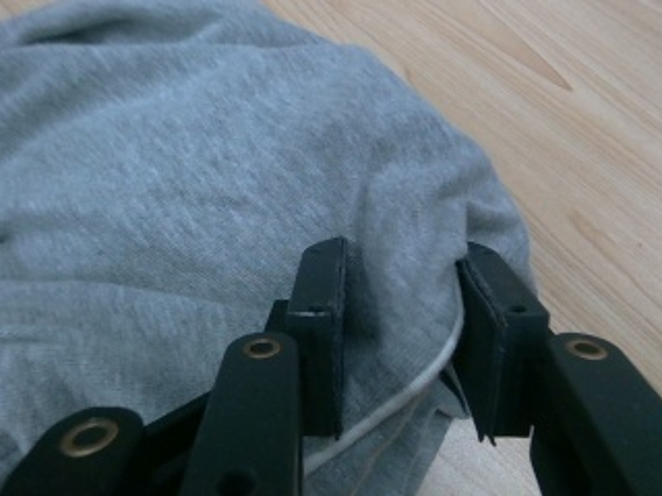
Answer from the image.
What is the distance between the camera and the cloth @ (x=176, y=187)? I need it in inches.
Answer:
4.7
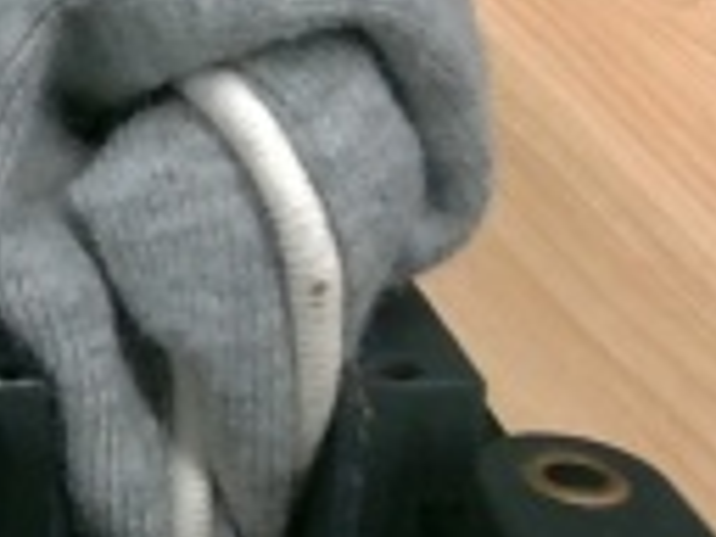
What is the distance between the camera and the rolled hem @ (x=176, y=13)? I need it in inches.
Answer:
2.9
